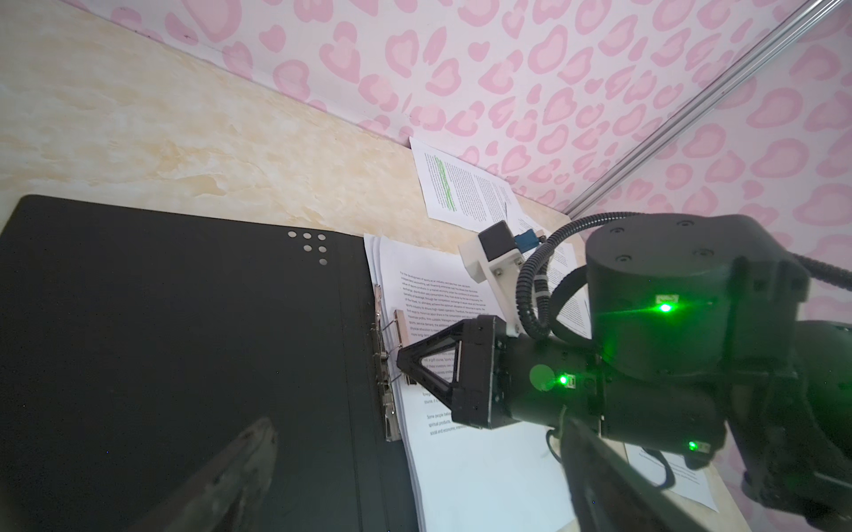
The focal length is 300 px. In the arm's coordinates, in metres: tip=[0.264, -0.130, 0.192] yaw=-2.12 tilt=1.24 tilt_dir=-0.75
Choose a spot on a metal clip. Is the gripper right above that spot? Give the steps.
Metal clip: at (380, 353)
Going straight down, the gripper lands at: (282, 499)
Gap right in the image: about 0.062 m
Gap up in the image: about 0.114 m
Image right, in the arm's axes = (cos(yaw), sin(yaw)) = (cos(-2.12), sin(-2.12)) = (-0.522, -0.853)
Image up, in the arm's axes = (-sin(yaw), cos(yaw)) = (0.853, -0.522)
Move = gap right * image right + gap up * image up = 0.062 * (-0.522, -0.853) + 0.114 * (0.853, -0.522) = (0.065, -0.112) m
New position = tip + move = (0.264, -0.130) + (0.065, -0.112) = (0.329, -0.242) m
Distance to move = sqrt(0.065^2 + (-0.112)^2) = 0.129 m
Lined up (within 0.02 m)? 0.129 >= 0.02, so no
